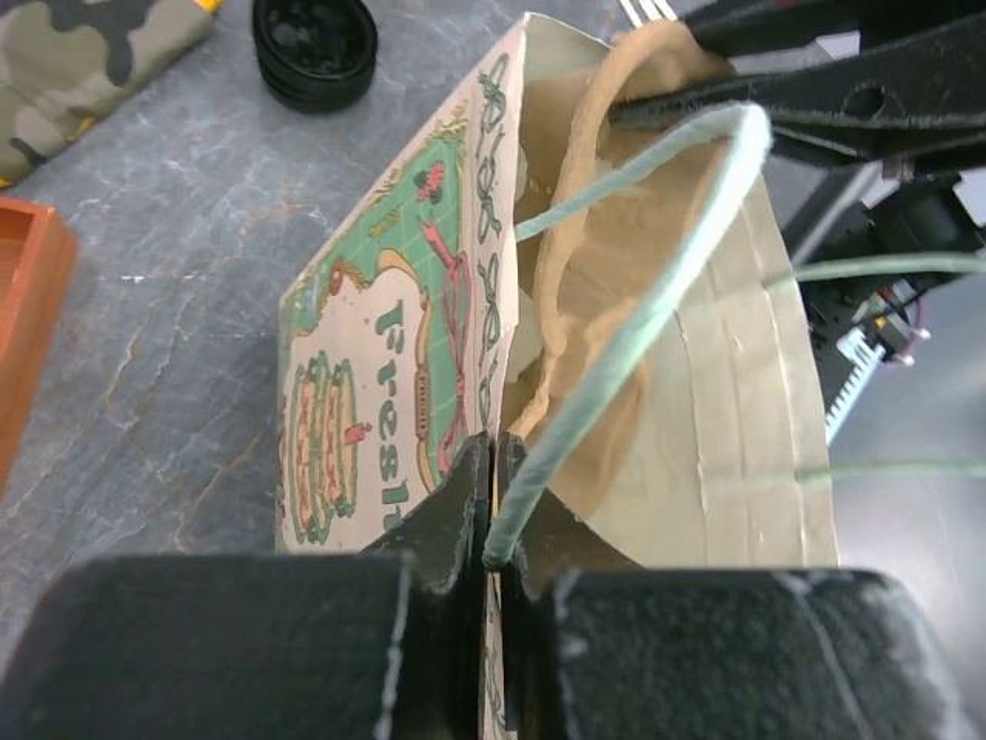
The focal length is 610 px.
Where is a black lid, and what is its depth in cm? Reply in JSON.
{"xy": [316, 45], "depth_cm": 44.8}
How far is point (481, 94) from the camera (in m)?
0.181
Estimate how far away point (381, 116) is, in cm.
49.3
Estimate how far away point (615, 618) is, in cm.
3.1
